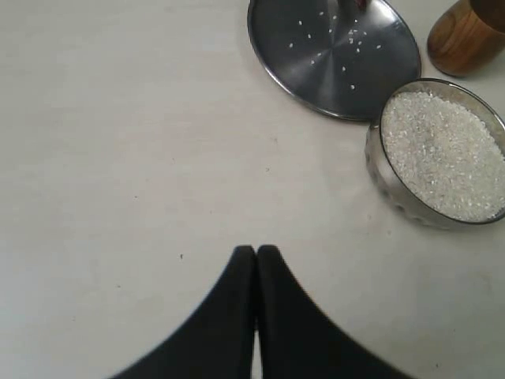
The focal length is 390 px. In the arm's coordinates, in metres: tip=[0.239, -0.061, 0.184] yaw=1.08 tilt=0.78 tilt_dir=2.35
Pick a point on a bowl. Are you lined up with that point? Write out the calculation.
Bowl: pixel (393, 189)
Going straight down, the gripper lands at: (181, 304)
Error right in the image: about 0.160 m
Error up in the image: about 0.090 m
Image right, in the arm's axes = (cos(yaw), sin(yaw)) = (cos(1.08), sin(1.08)) = (0.471, 0.882)
Image up, in the arm's axes = (-sin(yaw), cos(yaw)) = (-0.882, 0.471)
Move = error right * image right + error up * image up = 0.160 * (0.471, 0.882) + 0.090 * (-0.882, 0.471) = (-0.004, 0.184) m
New position = tip + move = (0.239, -0.061) + (-0.004, 0.184) = (0.235, 0.123) m
Distance to move = sqrt((-0.004)^2 + 0.184^2) = 0.184 m
Lined up (within 0.02 m)? 0.184 >= 0.02, so no
